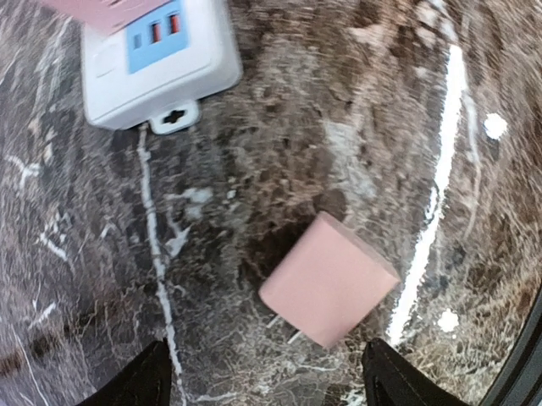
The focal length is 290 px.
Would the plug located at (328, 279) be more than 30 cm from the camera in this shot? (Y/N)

N

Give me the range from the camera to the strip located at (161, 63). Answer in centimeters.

Close to 11.0 cm.

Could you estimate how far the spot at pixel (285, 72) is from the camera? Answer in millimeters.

That's 128 mm.

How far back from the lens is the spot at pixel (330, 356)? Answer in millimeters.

Its depth is about 136 mm.

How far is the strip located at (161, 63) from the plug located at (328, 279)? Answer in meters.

Around 0.113 m.

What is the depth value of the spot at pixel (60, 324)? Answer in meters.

It's about 0.193 m away.

